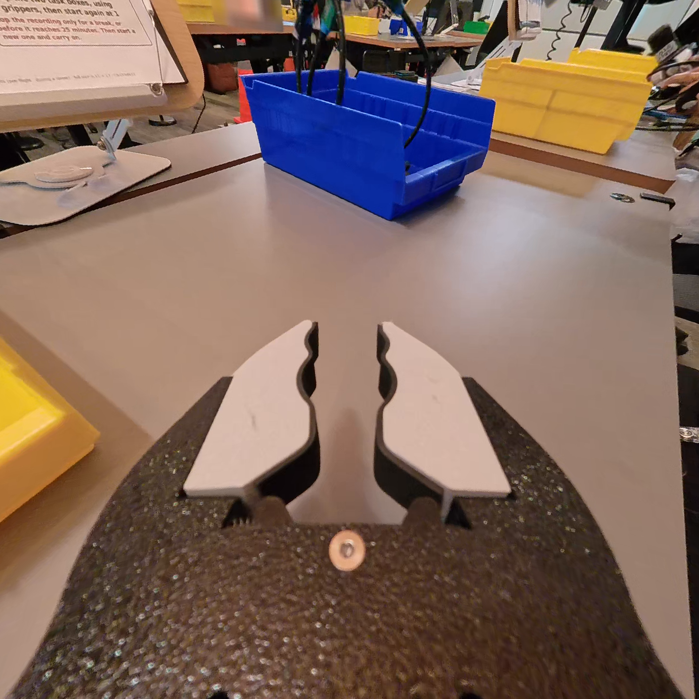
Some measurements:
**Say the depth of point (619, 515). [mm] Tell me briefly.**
Maybe 163 millimeters.

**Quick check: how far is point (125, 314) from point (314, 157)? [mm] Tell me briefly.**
306 millimeters or so.

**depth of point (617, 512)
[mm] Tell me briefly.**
I'd estimate 163 millimeters.

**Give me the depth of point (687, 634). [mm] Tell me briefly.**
That's 132 millimeters.

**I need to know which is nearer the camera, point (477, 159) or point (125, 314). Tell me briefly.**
Closer: point (125, 314)

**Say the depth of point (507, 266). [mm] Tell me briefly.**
Roughly 320 millimeters.

